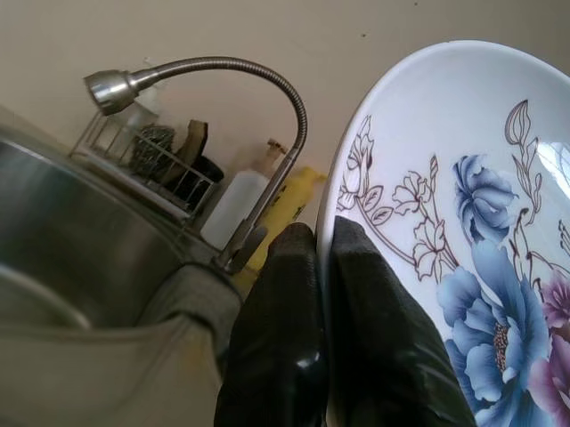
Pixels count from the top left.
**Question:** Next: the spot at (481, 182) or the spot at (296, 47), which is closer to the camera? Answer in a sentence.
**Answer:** Between the spot at (481, 182) and the spot at (296, 47), the lens is nearest to the spot at (481, 182).

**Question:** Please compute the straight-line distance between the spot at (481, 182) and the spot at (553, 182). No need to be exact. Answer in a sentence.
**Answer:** The real-world distance between the spot at (481, 182) and the spot at (553, 182) is approximately 0.04m.

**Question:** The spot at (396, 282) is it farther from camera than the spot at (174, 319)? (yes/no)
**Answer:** no

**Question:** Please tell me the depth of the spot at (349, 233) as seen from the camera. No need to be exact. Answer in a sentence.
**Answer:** From the lens, the spot at (349, 233) is about 0.08m away.

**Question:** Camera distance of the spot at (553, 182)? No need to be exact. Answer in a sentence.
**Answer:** The spot at (553, 182) has a depth from the camera of 0.16m.

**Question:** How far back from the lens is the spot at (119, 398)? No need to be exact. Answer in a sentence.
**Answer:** The spot at (119, 398) appears at a camera distance of 0.17m.

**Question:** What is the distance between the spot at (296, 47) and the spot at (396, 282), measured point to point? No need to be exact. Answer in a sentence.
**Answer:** Going straight from the spot at (296, 47) to the spot at (396, 282) covers 0.60m.

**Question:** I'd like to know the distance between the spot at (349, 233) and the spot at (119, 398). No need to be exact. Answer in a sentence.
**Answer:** The 3D distance between the spot at (349, 233) and the spot at (119, 398) comes to 0.16m.

